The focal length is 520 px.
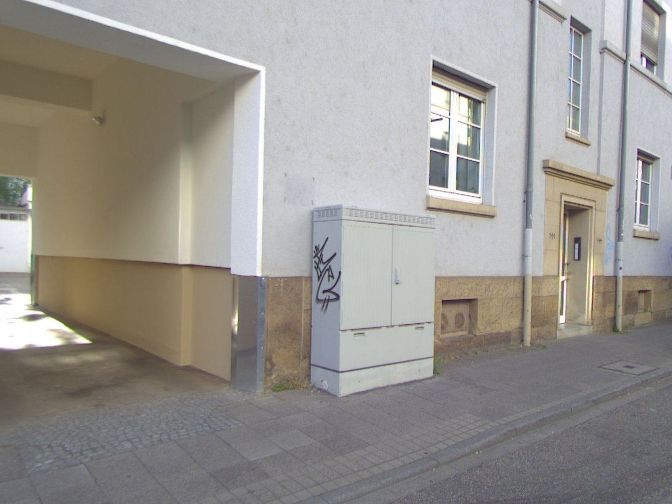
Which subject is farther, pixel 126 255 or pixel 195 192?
pixel 126 255

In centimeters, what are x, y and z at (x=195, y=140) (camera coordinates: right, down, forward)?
(-167, -128, 642)

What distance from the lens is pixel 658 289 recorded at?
11.5 meters

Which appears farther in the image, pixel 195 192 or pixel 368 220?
pixel 195 192

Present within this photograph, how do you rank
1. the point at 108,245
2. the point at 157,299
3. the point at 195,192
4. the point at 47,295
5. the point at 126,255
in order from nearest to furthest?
the point at 195,192, the point at 157,299, the point at 126,255, the point at 108,245, the point at 47,295

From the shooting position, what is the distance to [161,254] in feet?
22.7

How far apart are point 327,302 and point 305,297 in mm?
282

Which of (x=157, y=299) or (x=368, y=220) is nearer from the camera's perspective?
(x=368, y=220)

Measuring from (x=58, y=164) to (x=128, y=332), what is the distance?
5.19 m

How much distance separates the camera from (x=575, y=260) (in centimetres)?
983

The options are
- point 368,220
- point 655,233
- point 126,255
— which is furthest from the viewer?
point 655,233

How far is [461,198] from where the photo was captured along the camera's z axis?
7.16 meters

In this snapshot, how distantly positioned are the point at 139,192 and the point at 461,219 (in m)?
4.50

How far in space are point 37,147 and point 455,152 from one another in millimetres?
10571

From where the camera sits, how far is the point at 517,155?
792cm

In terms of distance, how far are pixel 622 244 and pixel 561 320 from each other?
8.76 feet

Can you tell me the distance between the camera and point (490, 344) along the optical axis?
749 cm

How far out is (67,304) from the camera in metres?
11.1

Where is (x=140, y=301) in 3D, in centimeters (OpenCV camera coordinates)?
(-276, 69, 768)

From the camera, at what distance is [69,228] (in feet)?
35.0

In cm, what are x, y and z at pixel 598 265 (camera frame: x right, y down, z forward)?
(516, 25, 974)

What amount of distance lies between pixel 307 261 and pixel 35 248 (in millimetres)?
10399

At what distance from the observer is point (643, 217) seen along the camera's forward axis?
11555 mm
